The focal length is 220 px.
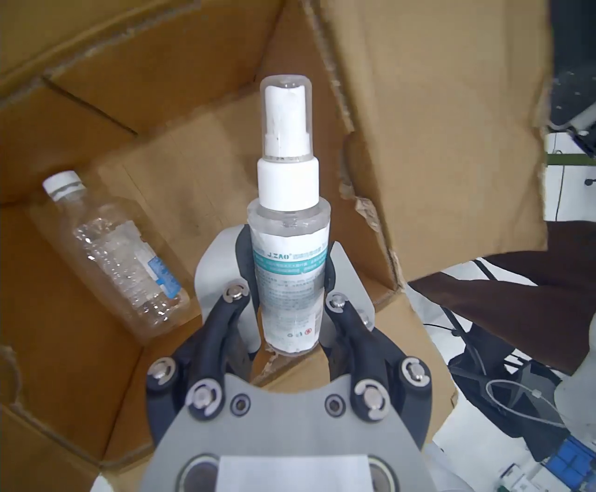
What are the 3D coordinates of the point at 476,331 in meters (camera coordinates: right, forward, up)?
(0.843, 0.968, -0.378)

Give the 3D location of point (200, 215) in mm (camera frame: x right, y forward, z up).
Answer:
(-113, 276, 41)

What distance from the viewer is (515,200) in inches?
6.41

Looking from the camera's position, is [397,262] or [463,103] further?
[397,262]

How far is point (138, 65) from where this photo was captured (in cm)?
12.6

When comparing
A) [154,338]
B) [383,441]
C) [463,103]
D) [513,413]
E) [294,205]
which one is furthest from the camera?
[513,413]

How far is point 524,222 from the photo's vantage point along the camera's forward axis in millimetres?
169

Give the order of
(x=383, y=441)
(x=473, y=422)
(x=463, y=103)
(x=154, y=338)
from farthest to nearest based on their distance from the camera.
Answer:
(x=473, y=422) → (x=154, y=338) → (x=463, y=103) → (x=383, y=441)

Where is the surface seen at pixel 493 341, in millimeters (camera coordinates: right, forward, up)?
(896, 928, -413)

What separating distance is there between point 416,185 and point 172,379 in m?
0.18

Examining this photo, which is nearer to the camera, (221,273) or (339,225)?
(221,273)

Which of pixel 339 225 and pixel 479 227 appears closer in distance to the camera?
pixel 479 227

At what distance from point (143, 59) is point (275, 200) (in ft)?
0.42

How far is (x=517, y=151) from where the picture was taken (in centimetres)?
14.7

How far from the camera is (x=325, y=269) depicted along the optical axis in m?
0.12

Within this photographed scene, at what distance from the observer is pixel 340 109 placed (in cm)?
14.4

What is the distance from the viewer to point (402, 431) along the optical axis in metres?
0.05

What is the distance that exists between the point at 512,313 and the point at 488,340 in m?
0.46

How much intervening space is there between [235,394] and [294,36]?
0.20 metres

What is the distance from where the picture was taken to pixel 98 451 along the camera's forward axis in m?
0.16

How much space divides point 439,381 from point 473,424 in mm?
2462

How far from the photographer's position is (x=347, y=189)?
18.4cm

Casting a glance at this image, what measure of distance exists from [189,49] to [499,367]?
4.995ft
